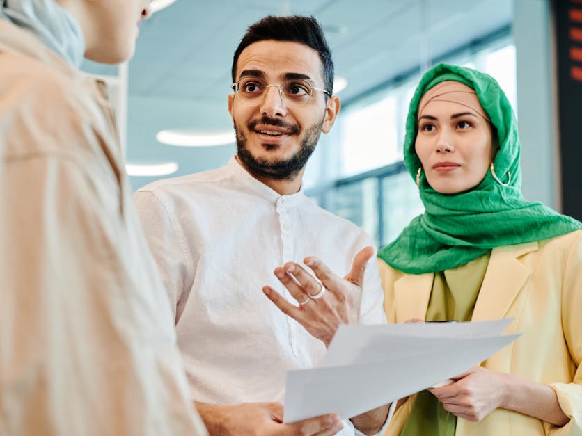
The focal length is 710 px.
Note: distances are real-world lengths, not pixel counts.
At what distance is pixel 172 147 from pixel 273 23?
303 centimetres

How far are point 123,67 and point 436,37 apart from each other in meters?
2.88

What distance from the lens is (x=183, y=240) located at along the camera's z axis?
1532mm

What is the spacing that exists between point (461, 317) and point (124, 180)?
1.28 m

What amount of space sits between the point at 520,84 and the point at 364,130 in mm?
2200

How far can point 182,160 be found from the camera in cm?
468

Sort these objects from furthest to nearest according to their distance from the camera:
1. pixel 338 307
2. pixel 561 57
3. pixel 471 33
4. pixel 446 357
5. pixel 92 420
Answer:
pixel 471 33, pixel 561 57, pixel 338 307, pixel 446 357, pixel 92 420

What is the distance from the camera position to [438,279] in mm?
1920

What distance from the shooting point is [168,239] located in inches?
59.3

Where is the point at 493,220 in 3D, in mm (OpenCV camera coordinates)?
(536, 6, 1885)

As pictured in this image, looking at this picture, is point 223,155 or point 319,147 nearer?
point 223,155

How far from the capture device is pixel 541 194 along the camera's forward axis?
4.60m

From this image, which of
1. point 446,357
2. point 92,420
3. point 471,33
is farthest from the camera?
point 471,33

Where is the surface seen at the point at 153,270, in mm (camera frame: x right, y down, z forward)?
(-150, 57, 775)

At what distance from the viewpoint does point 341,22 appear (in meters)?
5.90

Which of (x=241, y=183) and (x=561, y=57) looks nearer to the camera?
(x=241, y=183)

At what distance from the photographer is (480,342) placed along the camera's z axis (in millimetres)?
1143

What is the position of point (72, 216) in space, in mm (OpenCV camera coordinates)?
(-206, -1, 671)

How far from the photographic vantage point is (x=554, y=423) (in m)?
1.66

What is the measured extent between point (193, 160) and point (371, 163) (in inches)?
98.1

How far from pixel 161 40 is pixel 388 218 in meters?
2.66

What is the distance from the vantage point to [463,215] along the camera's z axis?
1.92 metres

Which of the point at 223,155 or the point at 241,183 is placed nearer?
the point at 241,183
